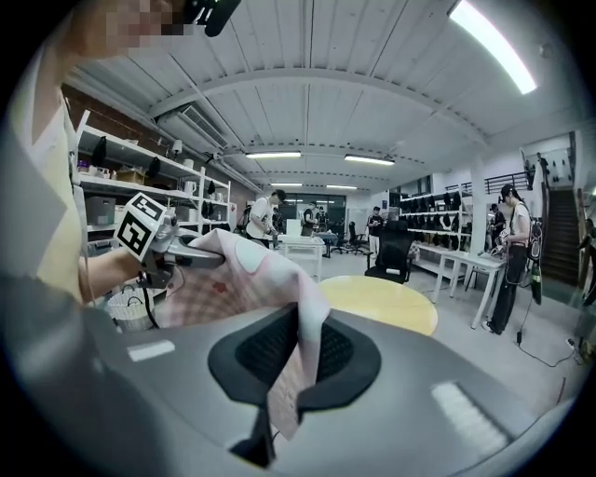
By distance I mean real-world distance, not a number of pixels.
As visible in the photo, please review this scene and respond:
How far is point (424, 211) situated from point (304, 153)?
318.4cm

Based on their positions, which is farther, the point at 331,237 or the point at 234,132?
the point at 331,237

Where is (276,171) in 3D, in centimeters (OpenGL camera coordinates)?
(-86.5, 230.0, -472.3)

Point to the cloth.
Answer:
[305, 306]

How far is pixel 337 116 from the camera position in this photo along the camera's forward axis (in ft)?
6.163

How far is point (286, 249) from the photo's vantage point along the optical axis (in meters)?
1.957

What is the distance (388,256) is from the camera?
182.4 centimetres

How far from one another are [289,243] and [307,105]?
211.5 cm

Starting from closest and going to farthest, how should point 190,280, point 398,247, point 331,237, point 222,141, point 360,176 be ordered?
point 190,280 < point 398,247 < point 222,141 < point 331,237 < point 360,176

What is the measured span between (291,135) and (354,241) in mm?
3793

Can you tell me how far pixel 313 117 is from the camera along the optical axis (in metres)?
1.956

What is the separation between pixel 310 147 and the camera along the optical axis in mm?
2893

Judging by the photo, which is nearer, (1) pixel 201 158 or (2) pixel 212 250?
(2) pixel 212 250

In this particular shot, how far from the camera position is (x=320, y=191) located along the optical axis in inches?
196.98

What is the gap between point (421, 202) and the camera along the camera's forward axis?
2.743 meters

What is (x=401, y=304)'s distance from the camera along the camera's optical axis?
20.41 inches

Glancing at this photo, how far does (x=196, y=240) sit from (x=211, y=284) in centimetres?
9.0

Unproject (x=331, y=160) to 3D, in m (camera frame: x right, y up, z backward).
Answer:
(0.897, 2.146, -3.663)
